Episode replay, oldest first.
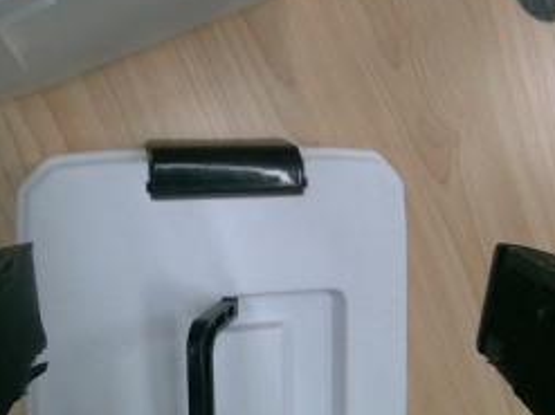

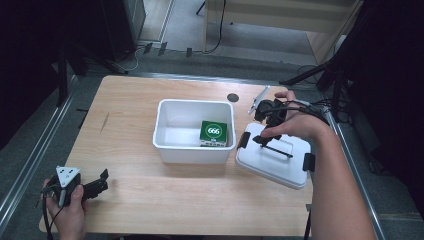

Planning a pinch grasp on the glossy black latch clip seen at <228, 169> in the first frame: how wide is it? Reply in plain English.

Measured across, the glossy black latch clip seen at <228, 169> in the first frame comes to 2.4 centimetres.

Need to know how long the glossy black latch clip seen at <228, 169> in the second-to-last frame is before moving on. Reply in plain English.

A ruler laid along the glossy black latch clip seen at <228, 169> in the second-to-last frame would read about 6.8 centimetres.

